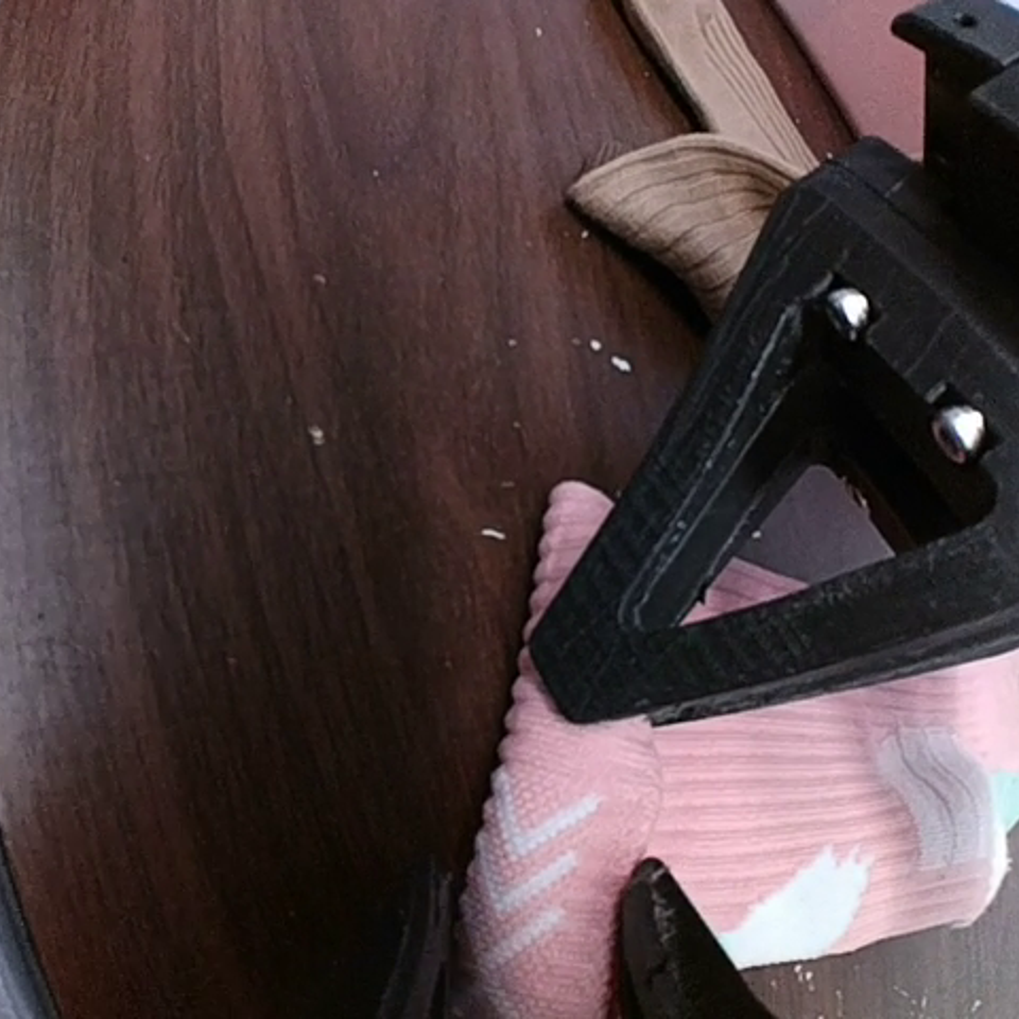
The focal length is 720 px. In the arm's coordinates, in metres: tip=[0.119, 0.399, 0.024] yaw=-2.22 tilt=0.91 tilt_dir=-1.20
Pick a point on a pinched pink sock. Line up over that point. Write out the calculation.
Pinched pink sock: pixel (837, 822)
Where the gripper would land: (535, 890)
Offset right in the picture: about 0.069 m
Offset up in the picture: about 0.001 m
Picture right, in the arm's axes = (cos(yaw), sin(yaw)) = (cos(-2.22), sin(-2.22)) = (-0.605, -0.797)
Picture up, in the arm's axes = (-sin(yaw), cos(yaw)) = (0.797, -0.605)
Move = offset right * picture right + offset up * picture up = 0.069 * (-0.605, -0.797) + 0.001 * (0.797, -0.605) = (-0.041, -0.056) m
Goal = tip + move = (0.119, 0.399) + (-0.041, -0.056) = (0.078, 0.343) m
Distance to move = sqrt((-0.041)^2 + (-0.056)^2) = 0.069 m
Lined up to begin with (within 0.02 m)? 0.069 >= 0.02, so no
